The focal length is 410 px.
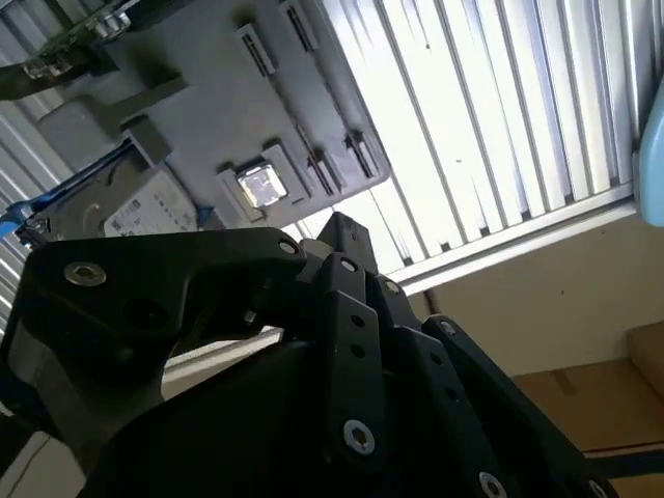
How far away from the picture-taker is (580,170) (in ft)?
1.187

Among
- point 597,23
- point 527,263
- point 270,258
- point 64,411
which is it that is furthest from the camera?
point 527,263

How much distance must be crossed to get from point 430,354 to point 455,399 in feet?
0.043

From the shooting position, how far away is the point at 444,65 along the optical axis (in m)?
0.320

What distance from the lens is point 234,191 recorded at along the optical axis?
361 mm

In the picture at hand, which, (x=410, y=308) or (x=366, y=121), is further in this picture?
(x=366, y=121)

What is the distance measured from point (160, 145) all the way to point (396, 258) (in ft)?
0.788

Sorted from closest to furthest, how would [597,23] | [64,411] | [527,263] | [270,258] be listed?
[64,411]
[270,258]
[597,23]
[527,263]

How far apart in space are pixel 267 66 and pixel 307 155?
7.8 cm

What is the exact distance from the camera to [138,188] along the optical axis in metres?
0.307

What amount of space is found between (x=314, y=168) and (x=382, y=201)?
0.265 feet

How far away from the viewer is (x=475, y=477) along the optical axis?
0.064 metres

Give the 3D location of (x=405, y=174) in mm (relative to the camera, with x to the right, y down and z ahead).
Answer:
(66, -66, 367)

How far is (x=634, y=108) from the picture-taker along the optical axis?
13.16 inches

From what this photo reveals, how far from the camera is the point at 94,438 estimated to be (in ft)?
0.200

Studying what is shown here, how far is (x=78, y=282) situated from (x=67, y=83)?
0.341m

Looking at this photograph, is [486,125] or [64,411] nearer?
[64,411]

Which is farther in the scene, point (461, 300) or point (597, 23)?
point (461, 300)

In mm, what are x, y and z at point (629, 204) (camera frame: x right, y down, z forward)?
(275, -40, 375)

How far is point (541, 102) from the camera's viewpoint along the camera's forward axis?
1.092 ft

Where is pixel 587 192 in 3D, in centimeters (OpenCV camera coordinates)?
(23.4, -5.1, 37.2)

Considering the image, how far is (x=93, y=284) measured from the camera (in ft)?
0.230

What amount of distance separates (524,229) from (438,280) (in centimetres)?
9.6
